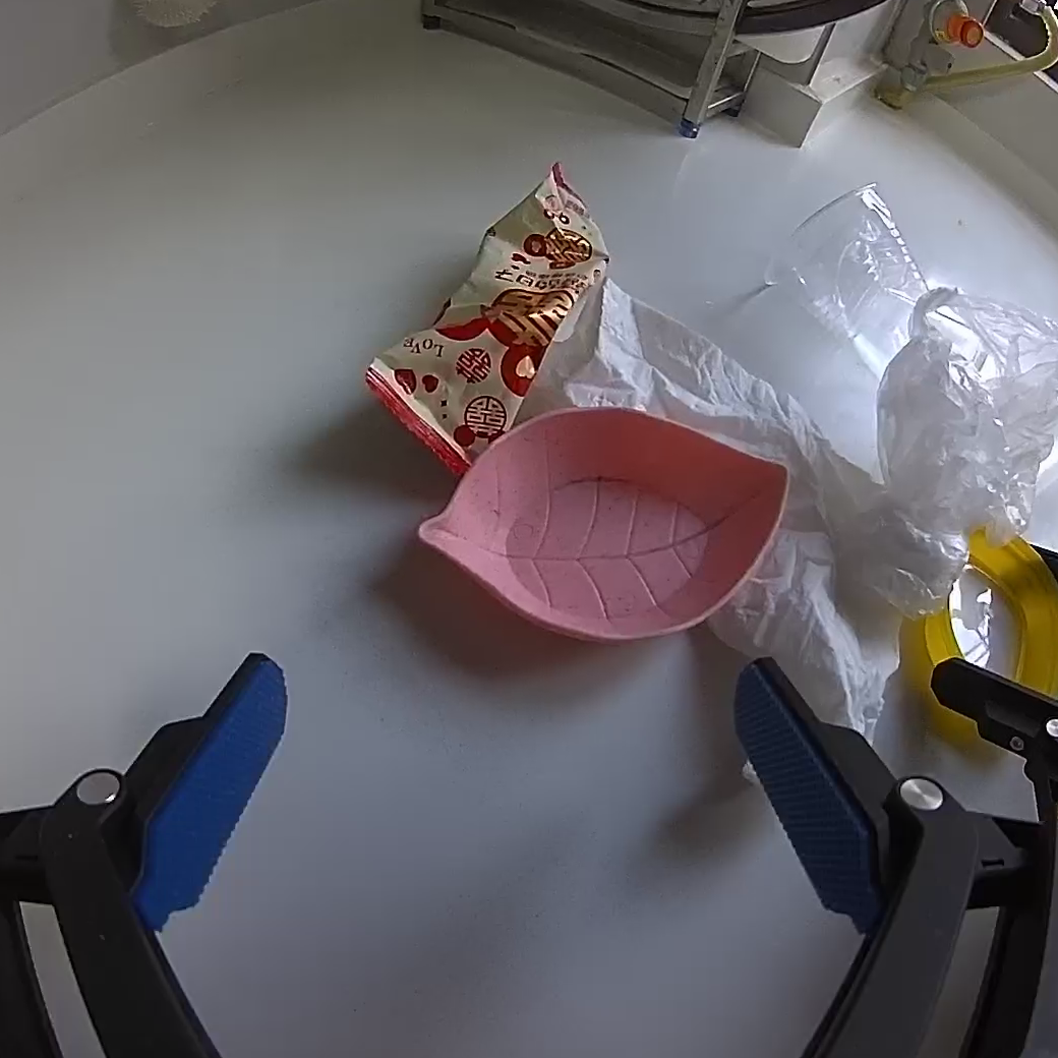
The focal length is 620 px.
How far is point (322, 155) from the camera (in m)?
0.253
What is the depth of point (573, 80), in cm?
33.1
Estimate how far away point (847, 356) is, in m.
0.236
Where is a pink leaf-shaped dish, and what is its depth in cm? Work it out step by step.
Location: (610, 525)
Edges: (471, 467), (743, 579)
Span in the image = √((743 − 471)² + (579 − 467)²) = 294 px
Real span ≈ 7.6 cm
Distance = focal length × real span / span in the image = 620 × 7.6 / 294 = 16.0 cm
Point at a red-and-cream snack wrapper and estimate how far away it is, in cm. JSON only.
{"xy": [458, 378], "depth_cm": 17.0}
